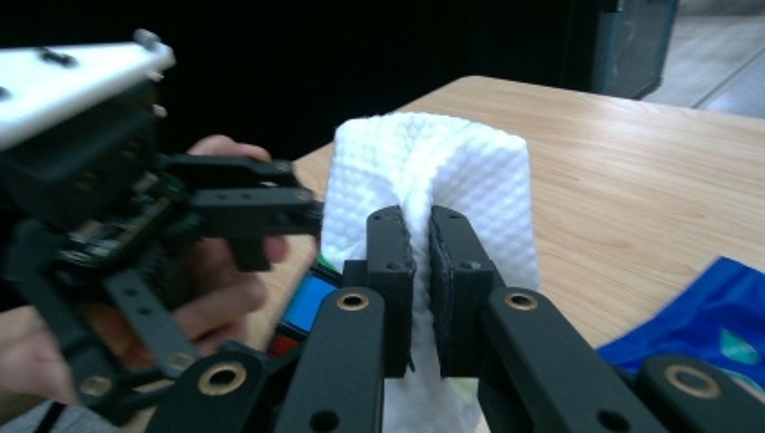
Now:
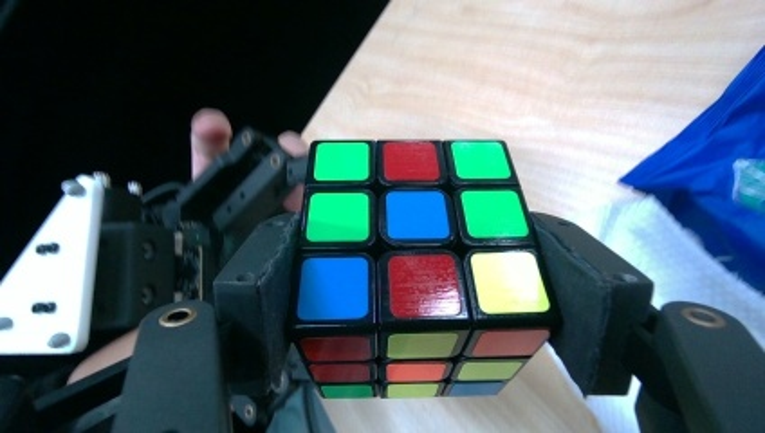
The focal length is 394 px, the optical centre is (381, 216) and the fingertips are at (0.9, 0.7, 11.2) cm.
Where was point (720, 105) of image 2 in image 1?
[657, 324]
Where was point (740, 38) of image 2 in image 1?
[650, 281]
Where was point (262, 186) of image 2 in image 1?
[276, 204]
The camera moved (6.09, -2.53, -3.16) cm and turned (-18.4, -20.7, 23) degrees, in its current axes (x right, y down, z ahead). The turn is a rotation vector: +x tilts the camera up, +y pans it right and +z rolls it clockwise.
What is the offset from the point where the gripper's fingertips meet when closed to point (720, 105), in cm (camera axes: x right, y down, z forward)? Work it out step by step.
Same point in image 1: (657, 324)
Lens distortion: small
Corrected for the turn = (657, 324) rotated by (18.4, 20.7, -23) degrees = (967, 7)
Disparity in x = 967 - 720 = 247 px
Pixels from centre = 967 - 381 = 586 px
Depth = (focal length * move right - pixels from centre * move ahead) / disparity = (394 * 6.09 - 586 * (-3.16)) / 247 = (2399.46 - (-1851.76)) / 247 = 4251.22 / 247 = 17.2 cm
Right of the camera: about 15.0 cm
Down from the camera: about -4.9 cm
Offset = (right, down, depth) - fingertips = (15.0, -4.9, 17.2) - (0.9, 0.7, 11.2) = (14.1, -5.6, 6.0) cm
If I closed now, would that point be between the fingertips? no
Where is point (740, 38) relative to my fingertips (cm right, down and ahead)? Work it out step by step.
Same point in image 1: (650, 281)
Lens distortion: small
Corrected for the turn = (650, 281) rotated by (18.4, 20.7, -23) degrees = (945, -53)
Disparity in x = 945 - 740 = 205 px
Pixels from centre = 945 - 381 = 564 px
Depth = (focal length * move right - pixels from centre * move ahead) / disparity = (394 * 6.09 - 564 * (-3.16)) / 205 = (2399.46 - (-1782.24)) / 205 = 4181.7 / 205 = 20.4 cm
Right of the camera: about 18.8 cm
Down from the camera: about -9.3 cm
Offset = (right, down, depth) - fingertips = (18.8, -9.3, 20.4) - (0.9, 0.7, 11.2) = (17.9, -10.0, 9.2) cm
If I closed now, would that point be between the fingertips? no
